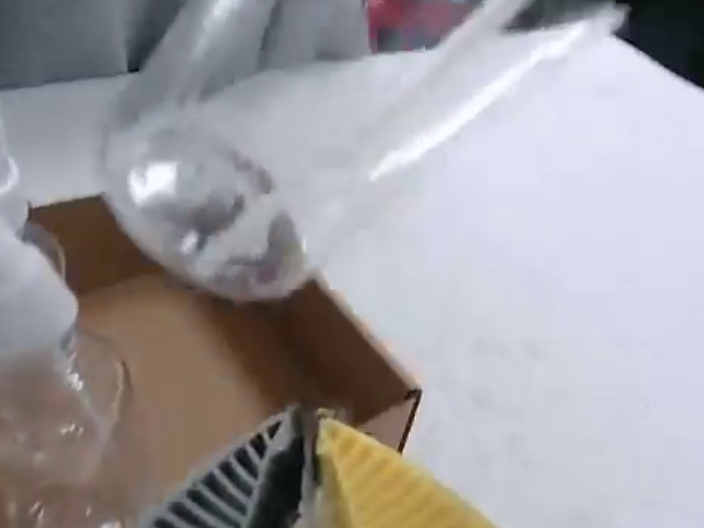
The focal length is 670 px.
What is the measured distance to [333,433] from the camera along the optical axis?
12.1cm

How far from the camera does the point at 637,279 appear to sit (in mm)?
398

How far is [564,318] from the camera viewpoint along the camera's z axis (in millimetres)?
366

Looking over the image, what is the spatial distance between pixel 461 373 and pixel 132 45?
335 mm

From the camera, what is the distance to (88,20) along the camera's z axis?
0.451 metres

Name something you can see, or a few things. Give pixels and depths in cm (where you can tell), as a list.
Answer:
- held bottle [218,214]
- box [218,364]: 31.5 cm

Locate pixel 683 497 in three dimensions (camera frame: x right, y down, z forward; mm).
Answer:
(141, 99, 284)

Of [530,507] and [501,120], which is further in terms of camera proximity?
[501,120]

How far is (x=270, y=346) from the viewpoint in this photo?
32.6cm

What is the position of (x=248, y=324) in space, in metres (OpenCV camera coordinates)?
(-0.052, 0.030, 0.335)

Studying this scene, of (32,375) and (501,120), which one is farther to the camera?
(501,120)

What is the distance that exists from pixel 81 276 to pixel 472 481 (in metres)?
0.203

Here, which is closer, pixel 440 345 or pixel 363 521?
pixel 363 521

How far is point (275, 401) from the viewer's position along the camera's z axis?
302 millimetres

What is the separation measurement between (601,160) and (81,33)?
0.375m

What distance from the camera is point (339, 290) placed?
36.1 cm

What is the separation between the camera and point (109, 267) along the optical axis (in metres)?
0.327

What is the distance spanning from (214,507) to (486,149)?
43.8cm
